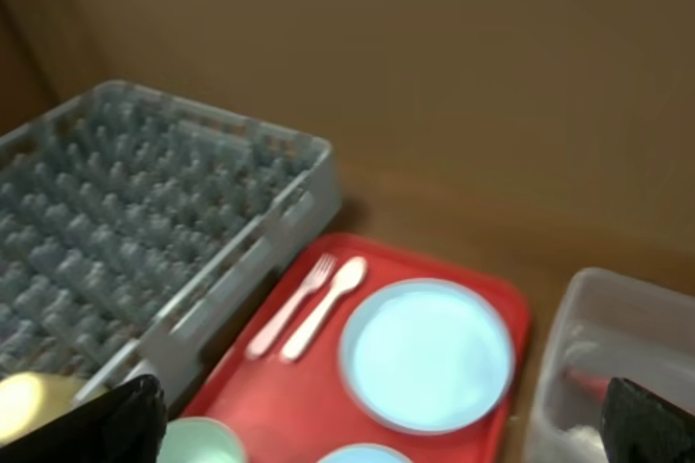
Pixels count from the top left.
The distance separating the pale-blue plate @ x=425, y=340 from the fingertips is 438 millimeters.
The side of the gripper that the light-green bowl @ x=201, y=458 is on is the left.
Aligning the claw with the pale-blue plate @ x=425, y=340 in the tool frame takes 46 millimeters to the right and 258 millimeters down.
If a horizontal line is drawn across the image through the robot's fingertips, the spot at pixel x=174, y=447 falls below it.
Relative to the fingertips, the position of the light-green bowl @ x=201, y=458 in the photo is lower.
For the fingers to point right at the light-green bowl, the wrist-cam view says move down.
